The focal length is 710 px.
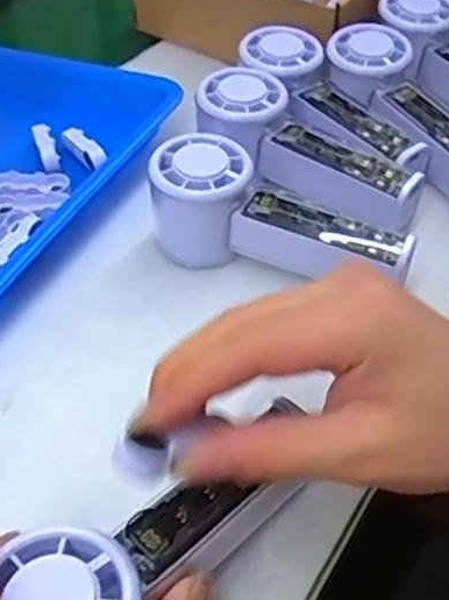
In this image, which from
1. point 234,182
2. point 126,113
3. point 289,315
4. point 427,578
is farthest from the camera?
point 126,113

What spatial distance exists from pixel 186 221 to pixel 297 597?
228mm

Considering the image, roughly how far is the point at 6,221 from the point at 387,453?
0.294 metres

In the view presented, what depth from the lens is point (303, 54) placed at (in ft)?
1.592

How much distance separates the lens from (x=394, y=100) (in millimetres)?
467

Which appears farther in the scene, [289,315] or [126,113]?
[126,113]

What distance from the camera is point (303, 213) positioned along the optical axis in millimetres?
401

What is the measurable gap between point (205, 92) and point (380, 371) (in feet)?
0.904

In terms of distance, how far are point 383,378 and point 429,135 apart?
26.1cm

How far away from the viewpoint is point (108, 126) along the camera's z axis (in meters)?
0.509

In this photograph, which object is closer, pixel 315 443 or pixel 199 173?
pixel 315 443

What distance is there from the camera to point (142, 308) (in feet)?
1.334

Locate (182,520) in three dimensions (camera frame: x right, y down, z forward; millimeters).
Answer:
(-17, 86, 278)

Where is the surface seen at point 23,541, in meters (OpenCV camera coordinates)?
(-0.071, 0.085, 0.253)

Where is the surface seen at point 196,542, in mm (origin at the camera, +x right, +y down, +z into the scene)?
(-11, 92, 269)

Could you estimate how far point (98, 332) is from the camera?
1.299 feet

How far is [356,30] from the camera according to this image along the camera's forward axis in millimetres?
493

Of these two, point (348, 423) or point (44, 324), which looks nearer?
point (348, 423)

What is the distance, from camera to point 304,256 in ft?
1.291

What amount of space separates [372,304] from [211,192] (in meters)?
0.176

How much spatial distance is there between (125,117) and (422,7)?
0.236 meters

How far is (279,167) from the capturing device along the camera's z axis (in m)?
0.452

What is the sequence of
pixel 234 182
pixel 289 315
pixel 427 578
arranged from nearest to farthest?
pixel 289 315 < pixel 234 182 < pixel 427 578
